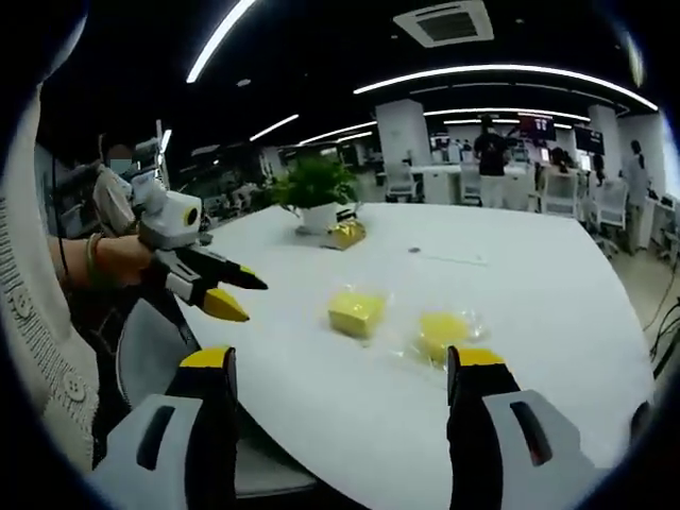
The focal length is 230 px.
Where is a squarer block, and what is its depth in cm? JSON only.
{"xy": [356, 312], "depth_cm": 38.6}
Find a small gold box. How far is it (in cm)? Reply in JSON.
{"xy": [344, 234], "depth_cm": 77.0}
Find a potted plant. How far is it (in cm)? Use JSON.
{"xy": [317, 191], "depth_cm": 85.7}
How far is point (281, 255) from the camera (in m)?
0.828
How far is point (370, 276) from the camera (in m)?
0.574
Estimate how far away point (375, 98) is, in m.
4.467
